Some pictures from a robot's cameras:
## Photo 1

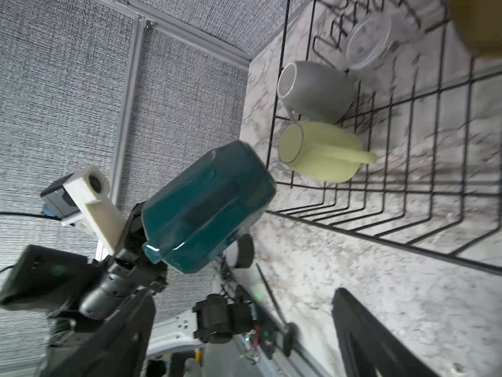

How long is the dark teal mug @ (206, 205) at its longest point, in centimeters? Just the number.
11.6

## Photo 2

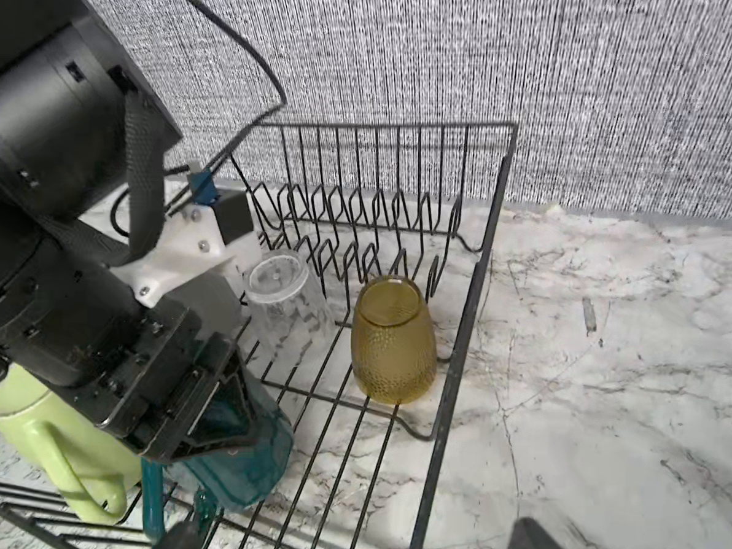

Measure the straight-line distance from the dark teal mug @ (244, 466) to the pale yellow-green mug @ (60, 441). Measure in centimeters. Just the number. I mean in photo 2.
13.1

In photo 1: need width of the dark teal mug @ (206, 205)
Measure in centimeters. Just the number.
7.0

